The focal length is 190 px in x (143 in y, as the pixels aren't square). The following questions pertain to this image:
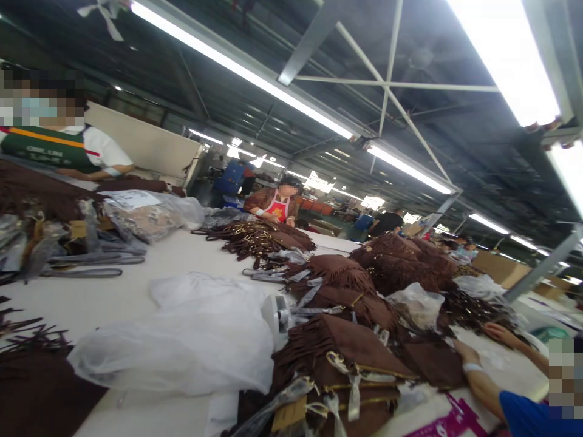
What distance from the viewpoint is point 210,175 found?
27.740 ft

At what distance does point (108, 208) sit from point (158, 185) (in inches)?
20.65

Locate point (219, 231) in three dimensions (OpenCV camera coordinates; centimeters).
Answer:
(-41.7, 10.6, 118.1)

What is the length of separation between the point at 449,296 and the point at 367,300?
0.97 m

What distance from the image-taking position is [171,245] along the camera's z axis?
92.8cm

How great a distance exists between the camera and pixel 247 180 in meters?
7.33

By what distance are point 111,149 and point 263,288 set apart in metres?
1.56

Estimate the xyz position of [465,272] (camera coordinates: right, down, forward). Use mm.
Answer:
(1686, 692, 1637)

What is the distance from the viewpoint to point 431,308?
826 millimetres

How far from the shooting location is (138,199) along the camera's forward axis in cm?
92.4

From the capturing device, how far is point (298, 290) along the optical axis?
795 mm

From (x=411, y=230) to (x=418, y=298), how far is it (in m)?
1.54

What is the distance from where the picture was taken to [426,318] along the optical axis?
0.84m

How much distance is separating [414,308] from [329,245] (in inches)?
39.55

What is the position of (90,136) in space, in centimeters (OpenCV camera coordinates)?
(-118.8, -65.4, 130.5)

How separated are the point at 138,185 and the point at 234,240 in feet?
2.40

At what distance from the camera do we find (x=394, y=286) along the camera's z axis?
1.09 m

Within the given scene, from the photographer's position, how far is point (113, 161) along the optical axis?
1.45 metres
